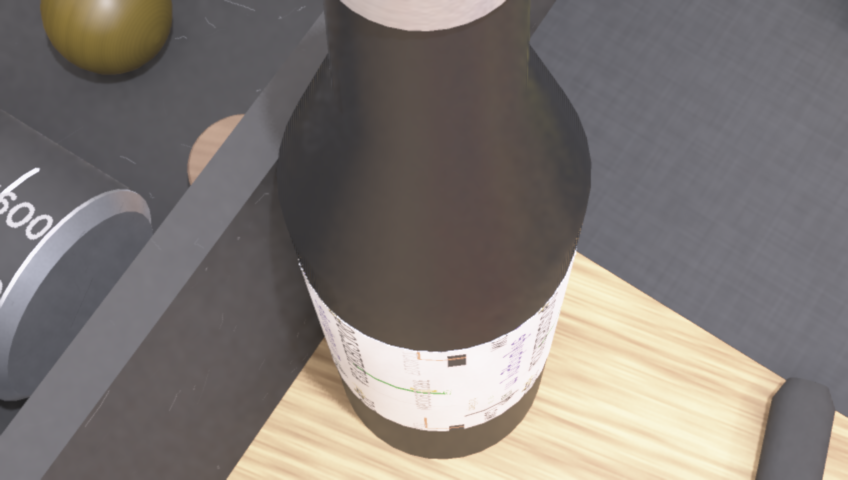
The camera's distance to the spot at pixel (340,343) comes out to 27.0 centimetres.
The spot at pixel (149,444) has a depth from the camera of 27.5 centimetres.
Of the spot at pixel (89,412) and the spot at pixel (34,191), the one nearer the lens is the spot at pixel (89,412).
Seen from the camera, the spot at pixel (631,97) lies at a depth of 38.9 centimetres.
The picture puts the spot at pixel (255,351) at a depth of 30.9 centimetres.
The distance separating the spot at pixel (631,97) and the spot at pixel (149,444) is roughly 19.5 centimetres.
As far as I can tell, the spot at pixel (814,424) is 33.7 centimetres from the camera.
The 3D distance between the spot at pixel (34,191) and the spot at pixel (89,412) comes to 9.5 centimetres.
